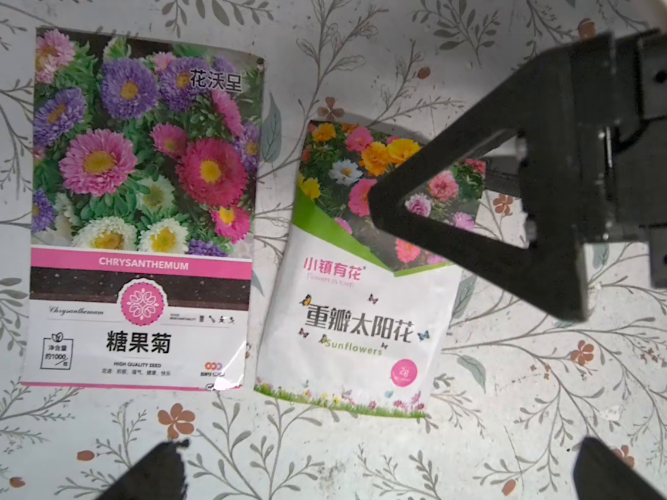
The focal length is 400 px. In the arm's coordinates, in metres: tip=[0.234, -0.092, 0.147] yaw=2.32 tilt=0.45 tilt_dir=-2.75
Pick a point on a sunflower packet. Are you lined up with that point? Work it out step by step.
Sunflower packet: pixel (356, 325)
Where the gripper would land: (331, 318)
Error right in the picture: about 0.015 m
Error up in the picture: about -0.004 m
Picture right, in the arm's axes = (cos(yaw), sin(yaw)) = (cos(2.32), sin(2.32)) = (-0.681, 0.732)
Picture up, in the arm's axes = (-sin(yaw), cos(yaw)) = (-0.732, -0.681)
Move = error right * picture right + error up * picture up = 0.015 * (-0.681, 0.732) + (-0.004) * (-0.732, -0.681) = (-0.007, 0.014) m
Target = tip + move = (0.234, -0.092) + (-0.007, 0.014) = (0.227, -0.078) m
Length of the move = sqrt((-0.007)^2 + 0.014^2) = 0.016 m
Lined up (within 0.02 m)? 0.016 < 0.02, so yes
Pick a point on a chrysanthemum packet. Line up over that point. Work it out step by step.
Chrysanthemum packet: pixel (139, 227)
Where the gripper would land: (331, 318)
Error right in the picture: about -0.102 m
Error up in the picture: about 0.050 m
Picture right, in the arm's axes = (cos(yaw), sin(yaw)) = (cos(2.32), sin(2.32)) = (-0.681, 0.732)
Picture up, in the arm's axes = (-sin(yaw), cos(yaw)) = (-0.732, -0.681)
Move = error right * picture right + error up * picture up = -0.102 * (-0.681, 0.732) + 0.050 * (-0.732, -0.681) = (0.033, -0.109) m
Target = tip + move = (0.234, -0.092) + (0.033, -0.109) = (0.267, -0.201) m
Length of the move = sqrt(0.033^2 + (-0.109)^2) = 0.114 m
Lined up to begin with (within 0.02 m)? 0.114 >= 0.02, so no
